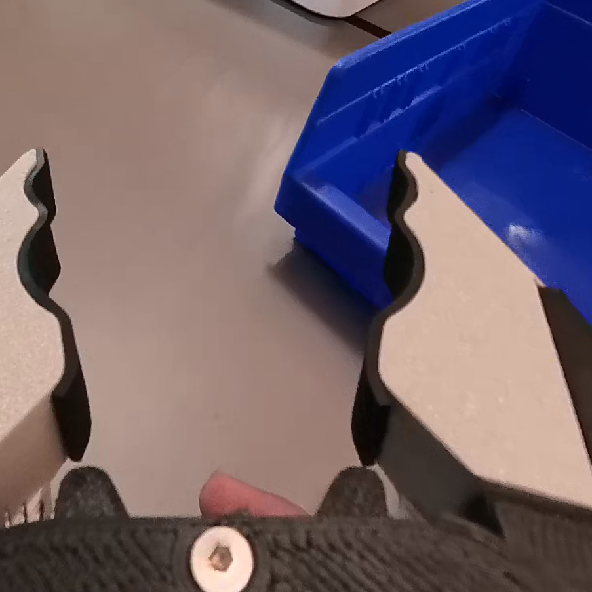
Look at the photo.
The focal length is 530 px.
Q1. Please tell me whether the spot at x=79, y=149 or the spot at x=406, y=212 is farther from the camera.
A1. The spot at x=79, y=149

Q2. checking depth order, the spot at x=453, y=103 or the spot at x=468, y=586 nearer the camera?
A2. The spot at x=468, y=586

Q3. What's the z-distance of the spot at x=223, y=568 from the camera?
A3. 5.9 cm

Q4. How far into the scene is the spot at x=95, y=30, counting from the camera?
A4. 34.1 cm

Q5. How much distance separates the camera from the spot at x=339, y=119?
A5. 23.6 cm

